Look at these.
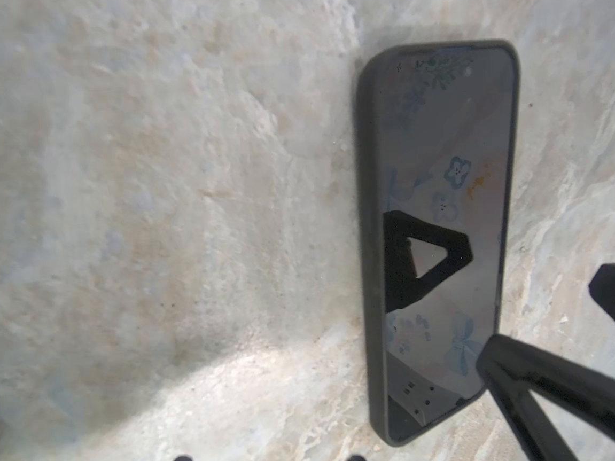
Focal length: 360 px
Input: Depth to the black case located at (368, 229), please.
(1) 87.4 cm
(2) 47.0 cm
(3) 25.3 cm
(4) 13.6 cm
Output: 4
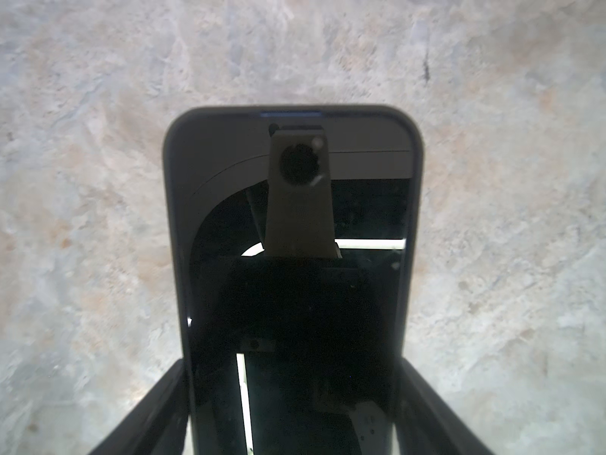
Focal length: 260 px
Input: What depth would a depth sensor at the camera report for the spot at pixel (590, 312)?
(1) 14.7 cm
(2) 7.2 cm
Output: 1
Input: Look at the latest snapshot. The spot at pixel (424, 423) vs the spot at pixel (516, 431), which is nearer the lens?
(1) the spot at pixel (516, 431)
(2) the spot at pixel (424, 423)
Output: 2
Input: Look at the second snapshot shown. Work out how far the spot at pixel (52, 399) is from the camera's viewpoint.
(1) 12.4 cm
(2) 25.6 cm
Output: 1
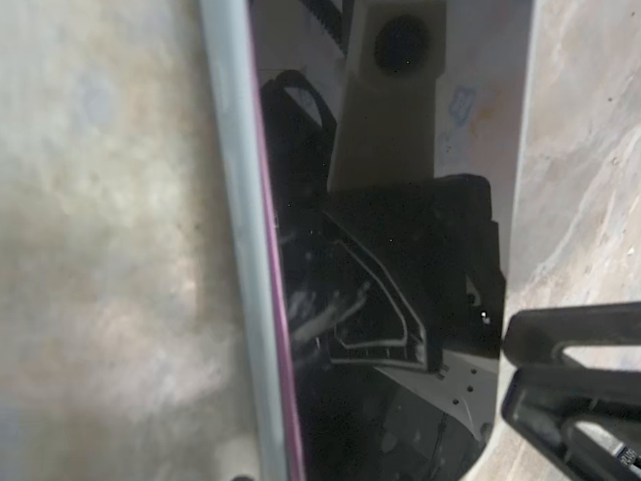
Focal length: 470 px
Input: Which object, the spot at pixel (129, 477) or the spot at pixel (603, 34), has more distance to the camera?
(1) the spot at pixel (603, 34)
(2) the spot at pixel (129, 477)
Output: 1
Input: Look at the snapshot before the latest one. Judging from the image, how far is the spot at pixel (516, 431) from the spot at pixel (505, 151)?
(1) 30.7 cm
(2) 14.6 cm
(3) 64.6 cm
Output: 2
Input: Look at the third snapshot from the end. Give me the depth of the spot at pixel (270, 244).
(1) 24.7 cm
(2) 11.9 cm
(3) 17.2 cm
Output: 2
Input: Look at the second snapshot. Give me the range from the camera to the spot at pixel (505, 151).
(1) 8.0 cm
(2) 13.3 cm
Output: 2
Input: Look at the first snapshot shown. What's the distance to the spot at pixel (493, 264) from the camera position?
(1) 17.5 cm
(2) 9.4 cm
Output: 1
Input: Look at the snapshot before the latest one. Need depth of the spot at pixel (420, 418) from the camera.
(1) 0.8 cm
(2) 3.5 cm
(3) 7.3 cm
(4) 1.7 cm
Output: 3
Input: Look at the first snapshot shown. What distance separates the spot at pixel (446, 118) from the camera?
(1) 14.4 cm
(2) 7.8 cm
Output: 1
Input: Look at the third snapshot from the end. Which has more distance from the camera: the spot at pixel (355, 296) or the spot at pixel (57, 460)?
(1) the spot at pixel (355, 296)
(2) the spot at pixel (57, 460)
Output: 1
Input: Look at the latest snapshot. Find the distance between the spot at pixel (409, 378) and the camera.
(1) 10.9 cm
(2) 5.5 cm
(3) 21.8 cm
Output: 1
